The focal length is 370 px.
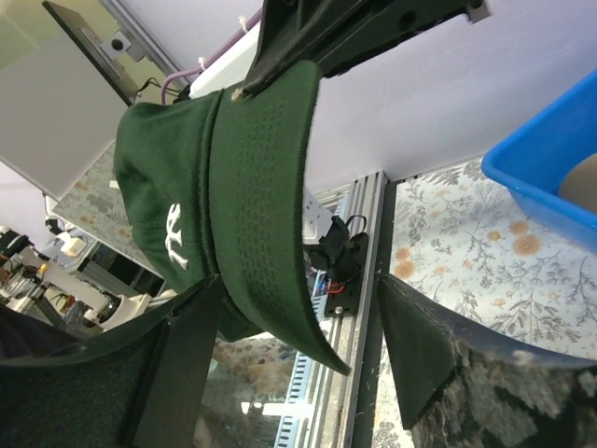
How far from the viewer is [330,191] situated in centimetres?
100.5

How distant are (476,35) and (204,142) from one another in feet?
2.190

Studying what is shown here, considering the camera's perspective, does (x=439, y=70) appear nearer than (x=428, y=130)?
Yes

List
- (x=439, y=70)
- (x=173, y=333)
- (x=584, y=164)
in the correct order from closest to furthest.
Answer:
1. (x=173, y=333)
2. (x=584, y=164)
3. (x=439, y=70)

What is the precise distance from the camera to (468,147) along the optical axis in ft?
2.665

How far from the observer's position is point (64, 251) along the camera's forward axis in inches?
103.43

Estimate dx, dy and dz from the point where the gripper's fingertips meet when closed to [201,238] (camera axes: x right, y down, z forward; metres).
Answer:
(-0.046, -0.014, 0.020)

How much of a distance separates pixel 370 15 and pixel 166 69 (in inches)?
31.55

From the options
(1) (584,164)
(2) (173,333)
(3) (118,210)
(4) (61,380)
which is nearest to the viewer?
(4) (61,380)

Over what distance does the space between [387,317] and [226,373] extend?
2.403 ft

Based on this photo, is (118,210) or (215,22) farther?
(118,210)

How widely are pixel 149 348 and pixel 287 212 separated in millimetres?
61

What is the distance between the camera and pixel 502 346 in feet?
0.229

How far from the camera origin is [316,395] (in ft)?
2.017

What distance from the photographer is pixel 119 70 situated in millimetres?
870

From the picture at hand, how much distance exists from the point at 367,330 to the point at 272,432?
0.237 m

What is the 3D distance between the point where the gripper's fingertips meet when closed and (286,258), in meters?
0.026

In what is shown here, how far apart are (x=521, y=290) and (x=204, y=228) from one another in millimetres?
527

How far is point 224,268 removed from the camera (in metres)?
0.160

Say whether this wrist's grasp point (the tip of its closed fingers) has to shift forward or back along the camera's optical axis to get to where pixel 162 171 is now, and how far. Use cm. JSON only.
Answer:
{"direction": "forward", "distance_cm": 3.4}

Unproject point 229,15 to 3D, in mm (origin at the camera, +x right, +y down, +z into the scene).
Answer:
(-143, -425, 722)

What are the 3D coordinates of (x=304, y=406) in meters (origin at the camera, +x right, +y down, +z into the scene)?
(0.005, 0.301, 0.613)

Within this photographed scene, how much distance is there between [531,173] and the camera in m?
0.578

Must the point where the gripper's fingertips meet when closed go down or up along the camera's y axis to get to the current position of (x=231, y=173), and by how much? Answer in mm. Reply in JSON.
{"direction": "up", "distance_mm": 41}

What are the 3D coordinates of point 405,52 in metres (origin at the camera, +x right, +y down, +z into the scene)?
(0.198, -0.335, 0.692)

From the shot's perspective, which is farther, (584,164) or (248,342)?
(248,342)

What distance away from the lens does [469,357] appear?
0.065 m
